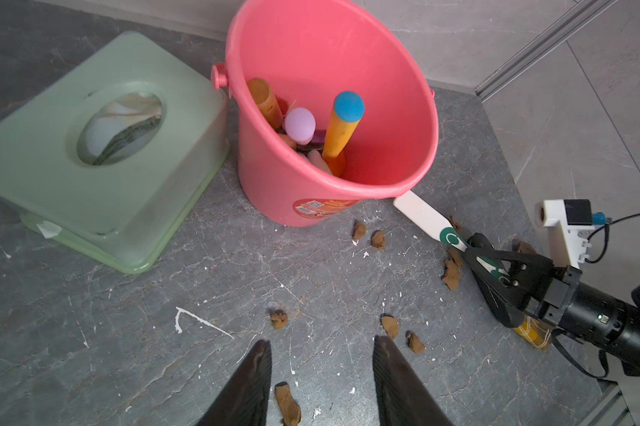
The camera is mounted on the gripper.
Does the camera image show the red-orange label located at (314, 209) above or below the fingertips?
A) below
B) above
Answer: B
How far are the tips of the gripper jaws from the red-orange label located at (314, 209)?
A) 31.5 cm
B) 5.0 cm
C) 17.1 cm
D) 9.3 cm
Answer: C
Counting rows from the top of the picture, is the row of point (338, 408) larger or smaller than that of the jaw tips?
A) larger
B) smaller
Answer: A
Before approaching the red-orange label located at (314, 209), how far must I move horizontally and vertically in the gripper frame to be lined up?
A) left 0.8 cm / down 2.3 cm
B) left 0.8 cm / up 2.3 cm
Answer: A
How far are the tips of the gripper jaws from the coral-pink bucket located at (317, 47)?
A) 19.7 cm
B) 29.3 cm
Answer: B
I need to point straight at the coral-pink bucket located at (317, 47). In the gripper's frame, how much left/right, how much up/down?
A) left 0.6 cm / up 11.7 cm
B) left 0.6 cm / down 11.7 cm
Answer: A
